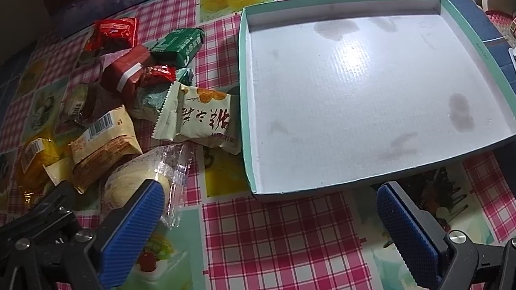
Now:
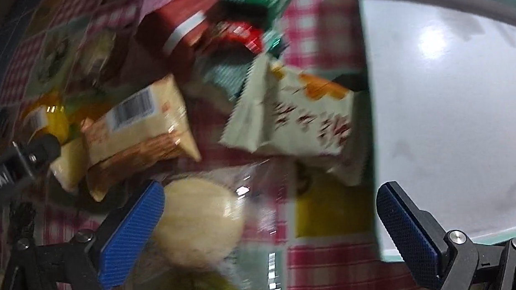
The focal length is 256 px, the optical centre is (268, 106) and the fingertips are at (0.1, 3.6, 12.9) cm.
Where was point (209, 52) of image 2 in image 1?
[144, 86]
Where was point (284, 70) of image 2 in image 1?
[187, 88]
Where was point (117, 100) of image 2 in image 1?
[91, 124]
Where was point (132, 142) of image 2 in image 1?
[100, 144]
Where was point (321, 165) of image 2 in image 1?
[216, 144]
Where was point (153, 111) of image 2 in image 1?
[112, 124]
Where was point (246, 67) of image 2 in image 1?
[166, 92]
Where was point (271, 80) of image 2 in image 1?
[181, 96]
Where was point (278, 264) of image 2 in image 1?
[197, 219]
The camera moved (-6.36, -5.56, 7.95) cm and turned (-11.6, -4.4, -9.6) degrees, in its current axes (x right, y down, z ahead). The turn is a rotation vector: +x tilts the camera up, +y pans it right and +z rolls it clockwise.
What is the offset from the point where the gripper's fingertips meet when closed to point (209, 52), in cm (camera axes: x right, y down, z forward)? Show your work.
Same point in image 1: (144, 86)
Lens distortion: too large to triangulate
Depth by eye ≈ 17.1 cm
Right of the camera ≈ -4.1 cm
Down from the camera ≈ -3.8 cm
Offset = (right, down, depth) - fingertips = (-4.1, -3.8, 17.1) - (0.1, 3.6, 12.9) = (-4.2, -7.4, 4.2) cm
Between the fingers? no
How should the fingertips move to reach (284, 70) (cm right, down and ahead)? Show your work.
Same point in image 1: (187, 88)
Lens distortion: small
Corrected for the turn = (187, 88) rotated by (11.6, 4.4, 9.6) degrees = (214, 23)
Shift in x = 214 - 284 = -70 px
Pixels from centre = 214 - 268 = -54 px
Depth = (focal length × move right - pixels from centre × move ahead) / shift = (256 × (-6.36) - (-54) × 7.95) / (-70) = (-1628.16 - (-429.3)) / (-70) = -1198.86 / (-70) = 17.1 cm
Right of the camera = (x - centre x) × depth / focal length = (284 - 268) × 17.1 / 256 = 1.1 cm
Down from the camera = (y - centre y) × depth / focal length = (70 - 106) × 17.1 / 256 = -2.4 cm
Offset = (right, down, depth) - fingertips = (1.1, -2.4, 17.1) - (0.1, 3.6, 12.9) = (1.0, -6.0, 4.2) cm
Between the fingers? no
